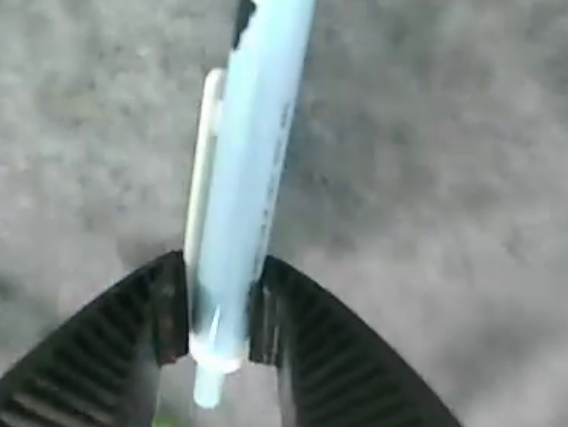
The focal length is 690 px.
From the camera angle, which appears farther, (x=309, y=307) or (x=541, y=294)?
(x=541, y=294)

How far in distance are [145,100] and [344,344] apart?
0.178ft

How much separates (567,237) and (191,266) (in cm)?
7.2

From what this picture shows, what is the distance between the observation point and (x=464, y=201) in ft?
0.430

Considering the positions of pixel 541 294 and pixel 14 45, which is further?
pixel 541 294

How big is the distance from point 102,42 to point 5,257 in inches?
2.03

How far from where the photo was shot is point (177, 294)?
120 mm

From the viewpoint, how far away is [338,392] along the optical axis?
0.325 feet

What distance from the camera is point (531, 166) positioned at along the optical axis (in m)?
0.127

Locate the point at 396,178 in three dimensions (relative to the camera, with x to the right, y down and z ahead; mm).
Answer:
(21, -6, 129)

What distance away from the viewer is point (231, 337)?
0.419ft

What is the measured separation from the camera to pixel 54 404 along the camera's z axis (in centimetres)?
9.2

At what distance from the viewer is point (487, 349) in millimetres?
149

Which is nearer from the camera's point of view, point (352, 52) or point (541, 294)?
point (352, 52)

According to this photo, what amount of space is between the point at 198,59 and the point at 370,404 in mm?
62

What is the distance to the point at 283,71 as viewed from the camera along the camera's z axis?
10.3cm

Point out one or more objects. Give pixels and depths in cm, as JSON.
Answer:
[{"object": "pale pen", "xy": [278, 2], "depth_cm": 9.7}]

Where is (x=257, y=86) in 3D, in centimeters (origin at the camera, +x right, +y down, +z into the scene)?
(-0.4, -1.9, 10.3)
